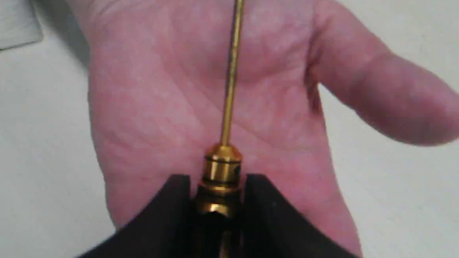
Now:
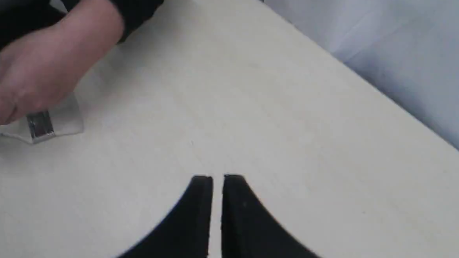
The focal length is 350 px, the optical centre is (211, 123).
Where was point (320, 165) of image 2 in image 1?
[424, 56]
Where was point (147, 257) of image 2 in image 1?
on the gripper
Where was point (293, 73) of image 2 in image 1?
out of view
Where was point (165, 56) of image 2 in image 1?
out of view
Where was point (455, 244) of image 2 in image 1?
out of view
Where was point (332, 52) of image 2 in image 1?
out of view
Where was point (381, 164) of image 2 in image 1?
out of view
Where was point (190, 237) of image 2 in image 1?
on the gripper
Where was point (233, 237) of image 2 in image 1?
on the gripper
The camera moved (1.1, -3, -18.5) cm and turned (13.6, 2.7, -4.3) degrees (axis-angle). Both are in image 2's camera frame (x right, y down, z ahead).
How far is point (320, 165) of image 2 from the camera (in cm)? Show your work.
In image 1: (424, 56)
Lens distortion: small
Without the rotation = (424, 56) rotated by (-13.6, -2.7, 4.3) degrees = (401, 155)
Disparity in x = 401 − 320 = 81 px
Pixels from centre = 401 − 211 = 190 px
Depth = (focal length × move right − pixels from centre × move ahead) / disparity = (350 × 1.1 − 190 × (-18.5)) / 81 = (385 − (-3515)) / 81 = 3900 / 81 = 48.1 cm
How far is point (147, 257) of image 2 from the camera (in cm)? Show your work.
In image 1: it moves with the camera, so can't triangulate
Estimated depth ≈ 6.7 cm
